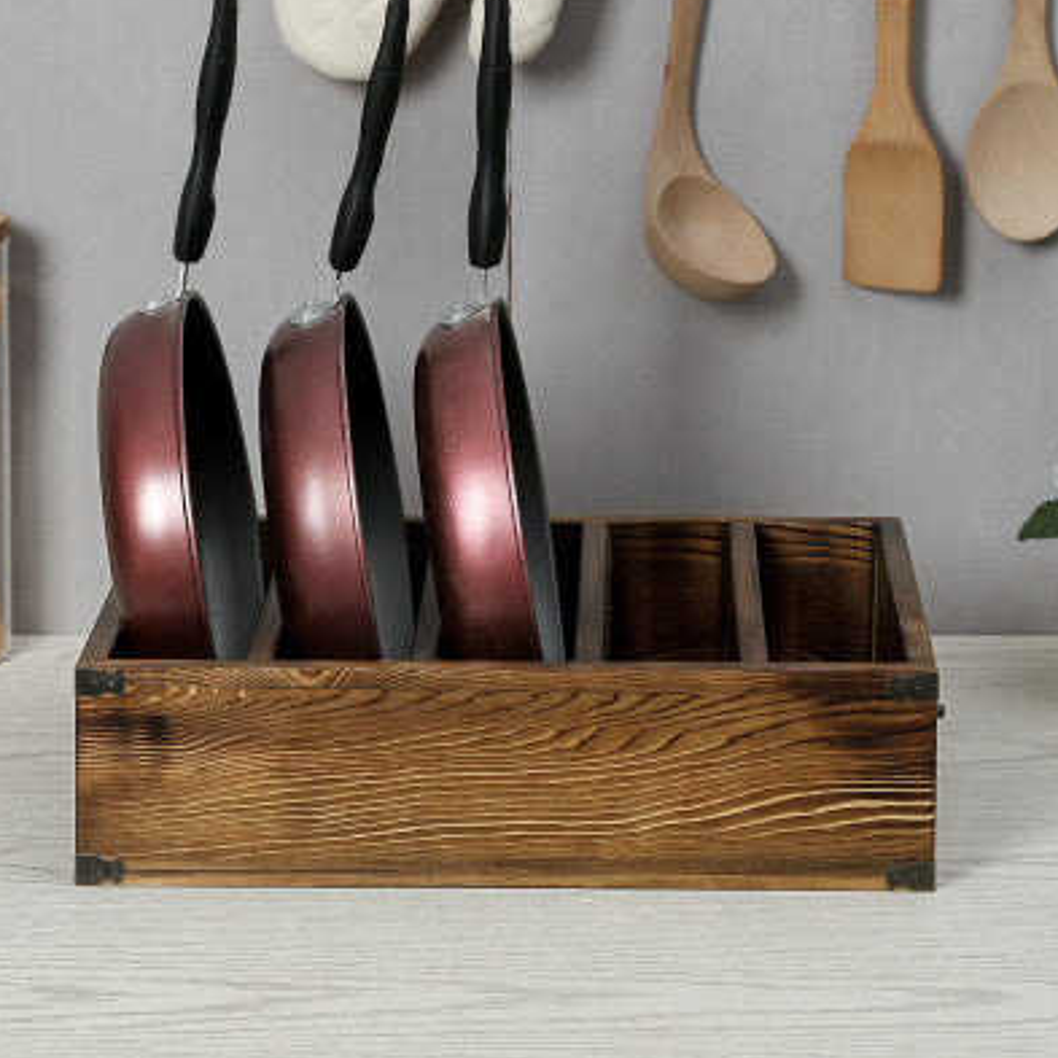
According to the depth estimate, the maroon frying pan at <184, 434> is 6 feet from the camera.
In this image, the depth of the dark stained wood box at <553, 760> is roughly 6 feet.
